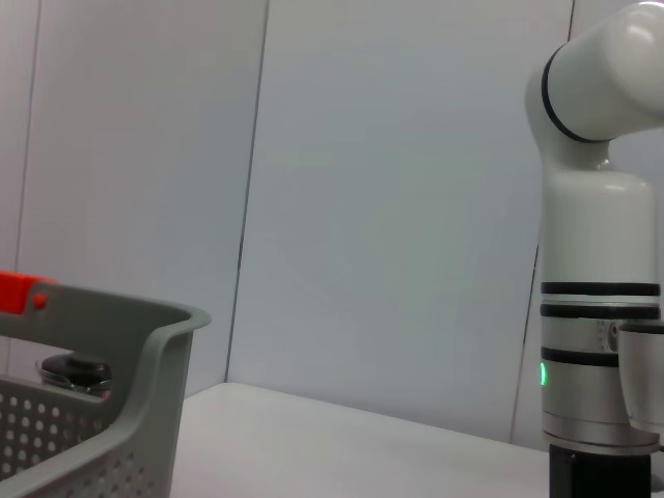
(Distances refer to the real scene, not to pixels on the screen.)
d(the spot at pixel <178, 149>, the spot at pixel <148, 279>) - 146 mm
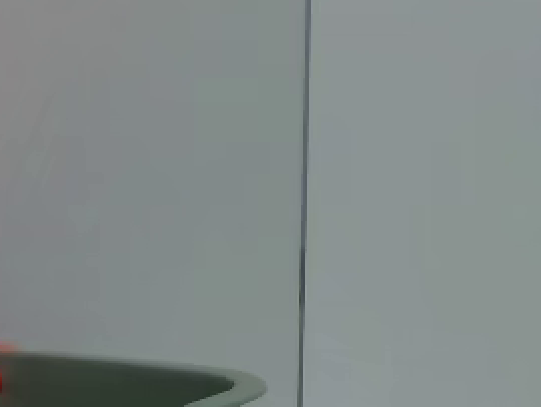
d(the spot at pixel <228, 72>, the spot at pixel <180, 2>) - 68 mm
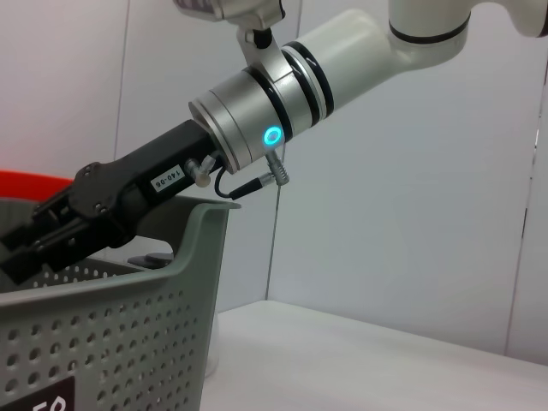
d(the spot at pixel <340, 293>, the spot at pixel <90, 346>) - 655 mm
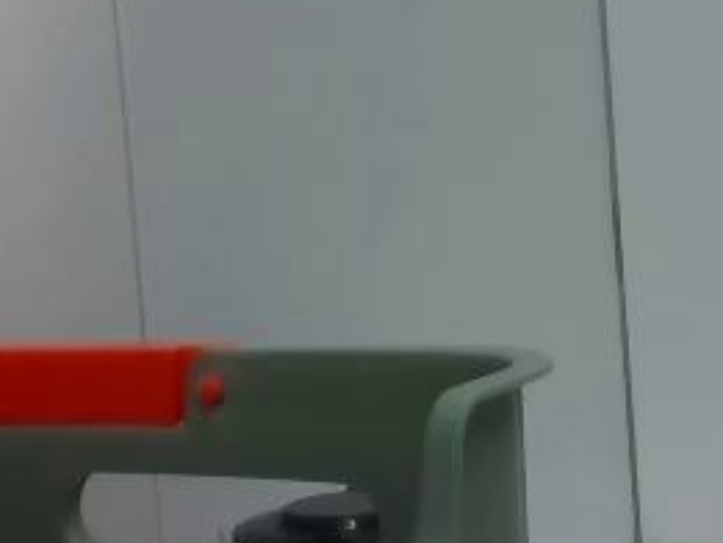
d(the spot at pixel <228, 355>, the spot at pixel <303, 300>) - 231 mm
